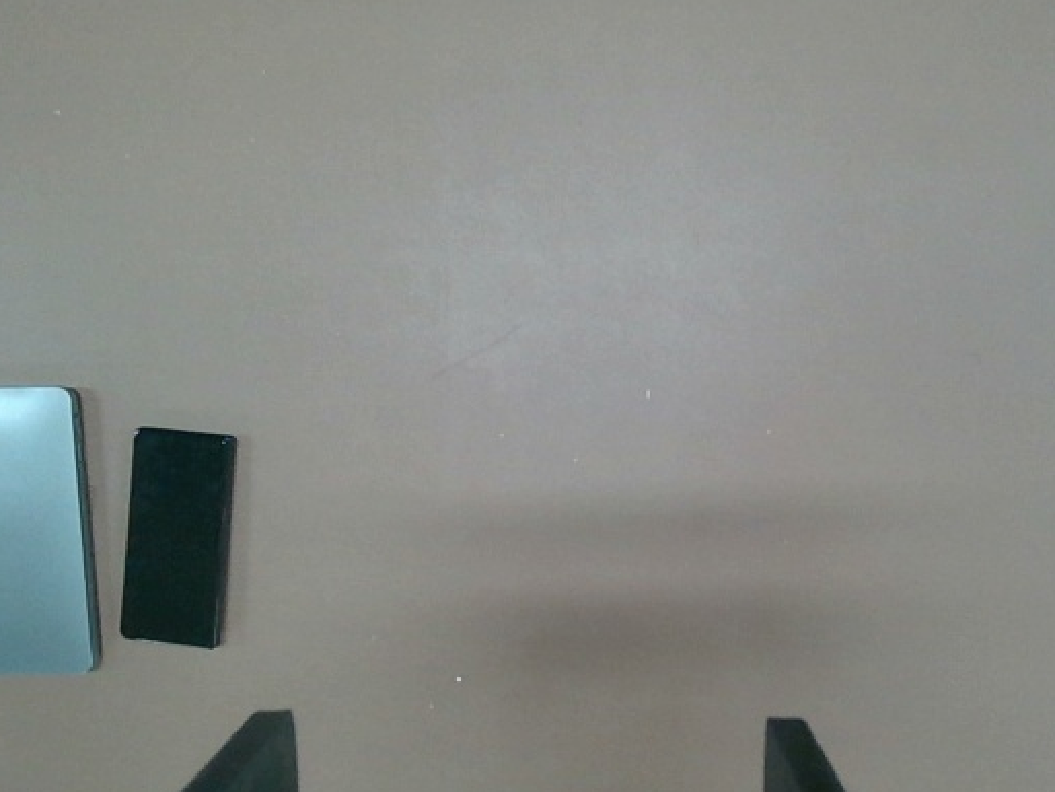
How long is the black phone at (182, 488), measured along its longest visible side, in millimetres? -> It comes to about 153 millimetres.
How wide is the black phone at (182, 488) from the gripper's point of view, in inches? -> Something like 2.9 inches.
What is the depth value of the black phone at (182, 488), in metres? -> That's 0.567 metres.
